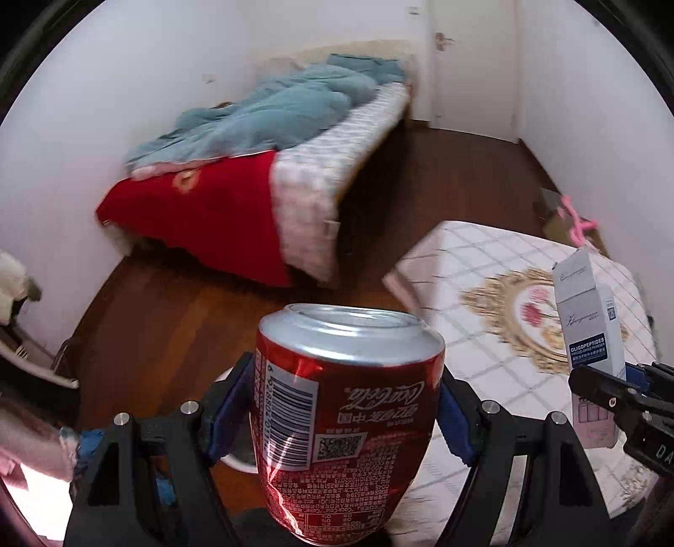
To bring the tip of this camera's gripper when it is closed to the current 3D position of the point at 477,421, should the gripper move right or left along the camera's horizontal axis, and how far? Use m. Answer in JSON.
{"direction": "right", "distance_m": 0.046}

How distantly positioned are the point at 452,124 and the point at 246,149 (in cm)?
220.2

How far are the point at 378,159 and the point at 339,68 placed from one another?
0.838 meters

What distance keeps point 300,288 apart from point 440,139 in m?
1.832

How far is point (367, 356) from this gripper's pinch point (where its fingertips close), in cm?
6.1

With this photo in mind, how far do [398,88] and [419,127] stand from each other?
71.6cm

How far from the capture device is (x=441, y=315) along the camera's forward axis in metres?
0.365

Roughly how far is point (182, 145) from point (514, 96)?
2598 mm

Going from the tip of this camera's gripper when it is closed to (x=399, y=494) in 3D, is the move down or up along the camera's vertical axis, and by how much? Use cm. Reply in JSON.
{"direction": "down", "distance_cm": 5.1}

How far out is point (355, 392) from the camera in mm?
70

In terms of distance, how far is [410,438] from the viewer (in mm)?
76

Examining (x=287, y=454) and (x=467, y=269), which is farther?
(x=467, y=269)

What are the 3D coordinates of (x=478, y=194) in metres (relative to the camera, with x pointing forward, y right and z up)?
(1.271, 0.796, 0.525)

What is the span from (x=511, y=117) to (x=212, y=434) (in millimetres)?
2803

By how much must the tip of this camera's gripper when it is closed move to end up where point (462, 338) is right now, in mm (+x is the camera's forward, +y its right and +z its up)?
(206, 176, -41)

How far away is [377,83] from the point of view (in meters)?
1.511

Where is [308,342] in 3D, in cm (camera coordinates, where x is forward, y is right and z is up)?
(7.4, -0.9, -1.7)

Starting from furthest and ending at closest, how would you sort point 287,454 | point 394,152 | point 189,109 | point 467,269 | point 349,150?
point 394,152, point 189,109, point 349,150, point 467,269, point 287,454

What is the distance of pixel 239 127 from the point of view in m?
0.667

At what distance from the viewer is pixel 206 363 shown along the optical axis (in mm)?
825

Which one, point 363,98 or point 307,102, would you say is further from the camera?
point 363,98

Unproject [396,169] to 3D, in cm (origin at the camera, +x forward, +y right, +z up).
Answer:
(150.4, 36.1, 74.2)

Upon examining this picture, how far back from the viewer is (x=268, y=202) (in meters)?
0.675

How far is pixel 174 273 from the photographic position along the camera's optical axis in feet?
3.822

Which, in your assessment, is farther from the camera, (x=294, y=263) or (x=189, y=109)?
(x=189, y=109)

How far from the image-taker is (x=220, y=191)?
706 mm

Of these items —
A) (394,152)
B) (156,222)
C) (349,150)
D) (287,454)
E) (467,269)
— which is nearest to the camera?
(287,454)
